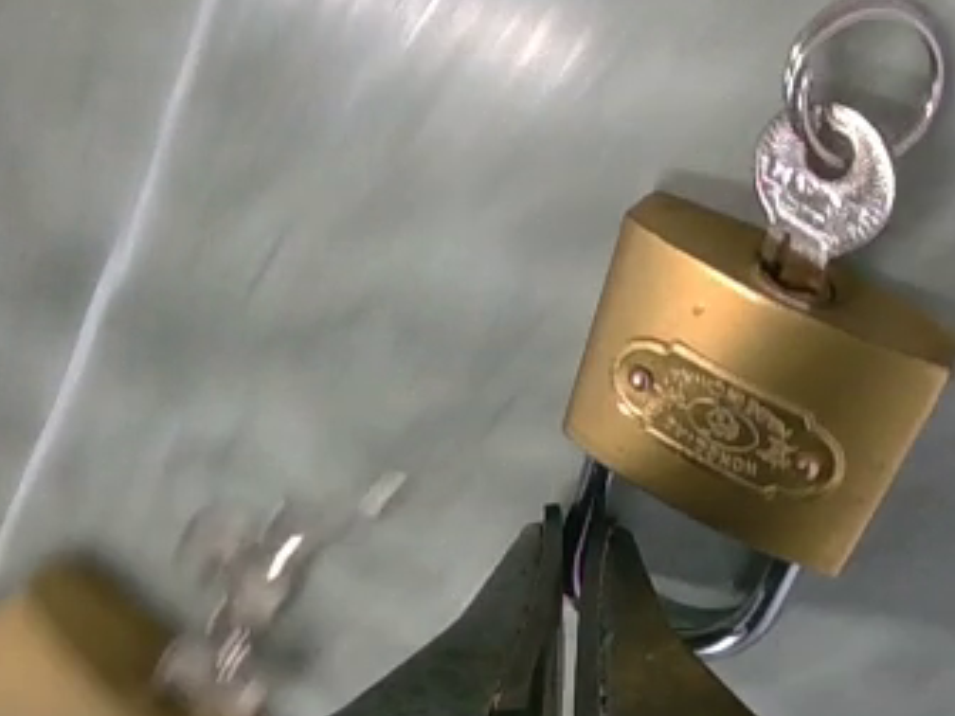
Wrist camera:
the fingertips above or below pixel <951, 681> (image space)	above
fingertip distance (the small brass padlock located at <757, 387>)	4.6 centimeters
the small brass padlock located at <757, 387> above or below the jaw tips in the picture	above
